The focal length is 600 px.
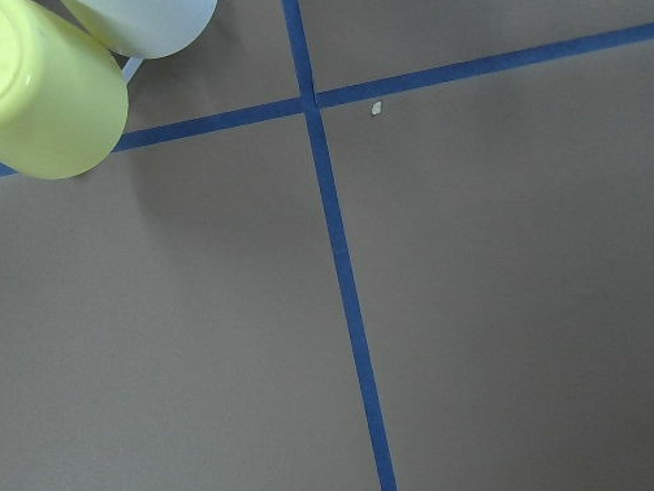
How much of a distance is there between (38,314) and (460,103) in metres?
0.292

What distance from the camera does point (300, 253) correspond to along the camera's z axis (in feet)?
1.229

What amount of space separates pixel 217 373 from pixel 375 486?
12.2 centimetres

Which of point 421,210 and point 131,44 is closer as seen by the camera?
point 131,44

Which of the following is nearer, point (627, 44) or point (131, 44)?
point (131, 44)

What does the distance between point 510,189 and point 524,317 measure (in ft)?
0.260

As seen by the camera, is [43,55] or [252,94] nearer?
[43,55]

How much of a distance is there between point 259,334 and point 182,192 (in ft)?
0.328

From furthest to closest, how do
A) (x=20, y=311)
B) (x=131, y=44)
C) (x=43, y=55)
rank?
(x=20, y=311) → (x=131, y=44) → (x=43, y=55)

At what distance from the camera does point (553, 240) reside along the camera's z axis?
0.378 m

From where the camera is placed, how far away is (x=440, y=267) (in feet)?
1.236

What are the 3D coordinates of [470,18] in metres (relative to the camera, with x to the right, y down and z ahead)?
(0.087, -0.137, 0.377)

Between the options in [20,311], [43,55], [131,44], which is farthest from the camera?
[20,311]

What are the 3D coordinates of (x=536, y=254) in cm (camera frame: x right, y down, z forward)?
(12.9, 0.6, 37.8)

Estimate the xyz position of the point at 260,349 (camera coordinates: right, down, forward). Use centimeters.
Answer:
(-4.1, 6.5, 37.4)

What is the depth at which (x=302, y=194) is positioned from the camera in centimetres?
37.5

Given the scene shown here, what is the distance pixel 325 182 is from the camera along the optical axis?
0.375 metres

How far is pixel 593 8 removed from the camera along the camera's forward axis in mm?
379

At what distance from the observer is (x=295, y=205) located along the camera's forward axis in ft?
1.229

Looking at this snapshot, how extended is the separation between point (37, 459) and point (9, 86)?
0.842 feet

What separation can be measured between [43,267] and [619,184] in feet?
1.179

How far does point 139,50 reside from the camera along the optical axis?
28.8 cm

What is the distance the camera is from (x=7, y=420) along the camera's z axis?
37.0 centimetres
